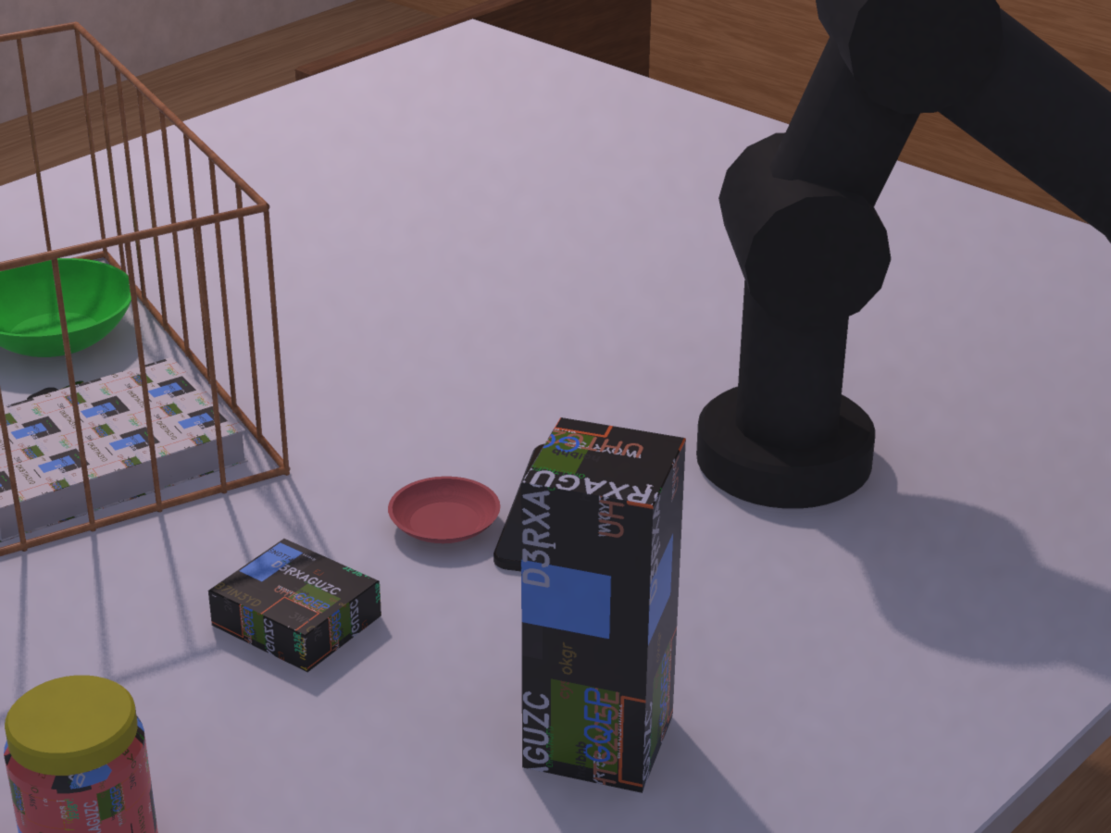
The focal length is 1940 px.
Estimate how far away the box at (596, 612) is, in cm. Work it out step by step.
True span ~ 21.1 cm
Opposite edges: (588, 781), (605, 425)
Apparent span = sqrt((605 - 588)**2 + (781 - 425)**2) = 356 px
Depth = focal length * true span / apparent span = 1940 * 21.1 / 356 = 115.0 cm
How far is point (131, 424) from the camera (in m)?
1.40
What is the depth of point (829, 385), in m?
1.34
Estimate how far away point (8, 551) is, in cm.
130.3
